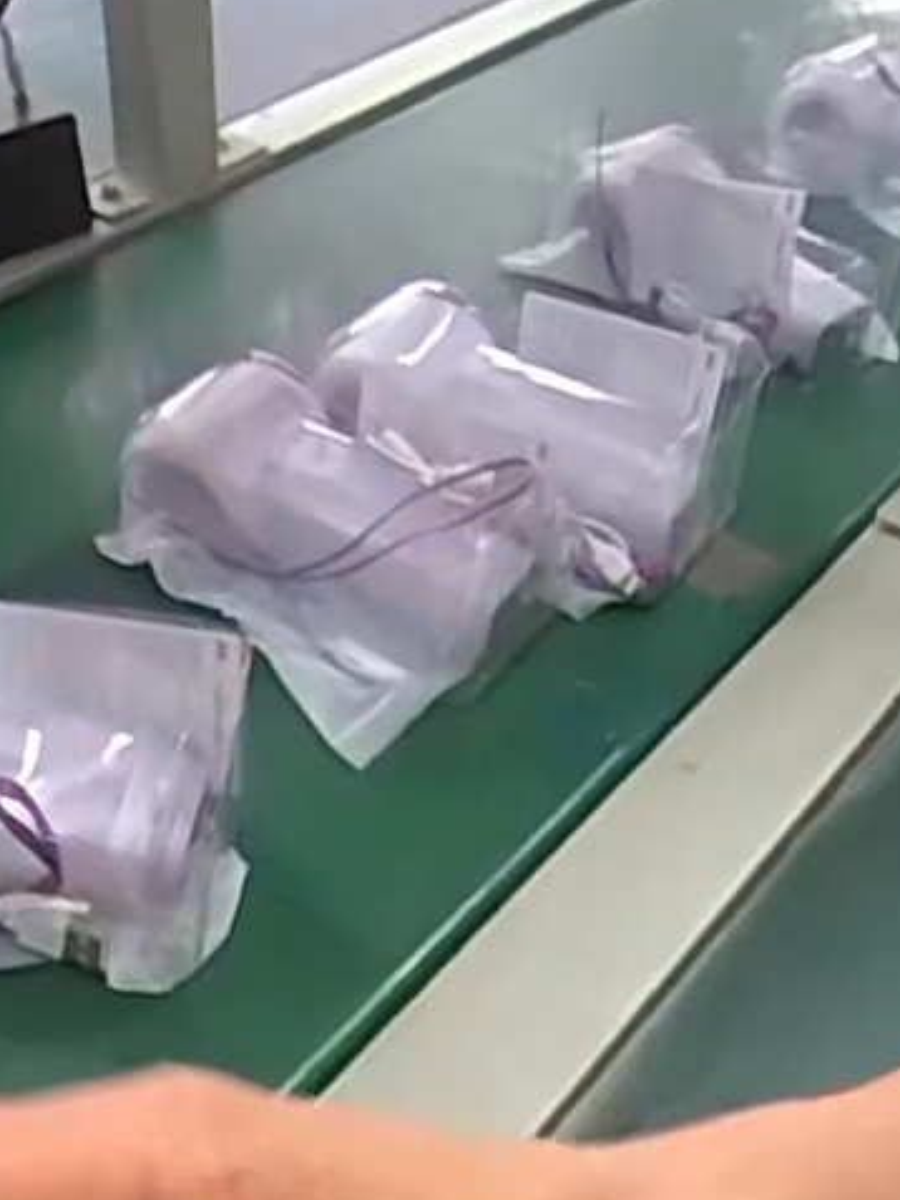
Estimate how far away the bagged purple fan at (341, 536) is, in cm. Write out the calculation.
Opposite edges: (168, 396), (479, 663)
Real size ≈ 14.5 cm
Size in pixels = √((479 − 168)² + (663 − 396)²) = 410 px
Focal length ≈ 1630 px
Depth = focal length × real size / size in pixels = 1630 × 14.5 / 410 = 57.6 cm
